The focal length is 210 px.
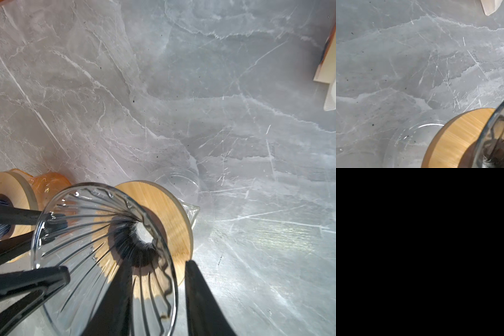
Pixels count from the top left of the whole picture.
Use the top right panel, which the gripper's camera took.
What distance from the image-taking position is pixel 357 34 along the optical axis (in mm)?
263

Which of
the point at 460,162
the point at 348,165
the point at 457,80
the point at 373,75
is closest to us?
the point at 460,162

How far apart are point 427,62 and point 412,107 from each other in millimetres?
57

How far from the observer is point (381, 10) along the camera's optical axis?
0.277 meters

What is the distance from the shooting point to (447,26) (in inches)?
11.83

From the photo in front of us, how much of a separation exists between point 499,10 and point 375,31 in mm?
196

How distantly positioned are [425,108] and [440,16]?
11.8 centimetres

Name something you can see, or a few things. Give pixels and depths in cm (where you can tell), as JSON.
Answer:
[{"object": "wooden collar", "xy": [446, 166], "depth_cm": 13.0}, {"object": "clear jug", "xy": [399, 159]}]

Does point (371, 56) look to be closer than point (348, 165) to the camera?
No

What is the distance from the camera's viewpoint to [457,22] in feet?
1.009

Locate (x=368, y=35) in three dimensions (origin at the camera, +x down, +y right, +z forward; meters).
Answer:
(-0.046, -0.049, 0.266)

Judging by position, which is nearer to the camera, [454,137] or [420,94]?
[454,137]

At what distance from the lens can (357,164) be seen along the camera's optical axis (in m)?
0.231

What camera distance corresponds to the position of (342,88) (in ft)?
0.806

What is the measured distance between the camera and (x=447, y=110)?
27.2cm

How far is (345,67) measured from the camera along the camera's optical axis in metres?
0.251

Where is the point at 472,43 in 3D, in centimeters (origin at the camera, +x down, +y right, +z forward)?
(-5.5, 7.7, 30.8)

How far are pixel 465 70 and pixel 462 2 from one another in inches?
3.68
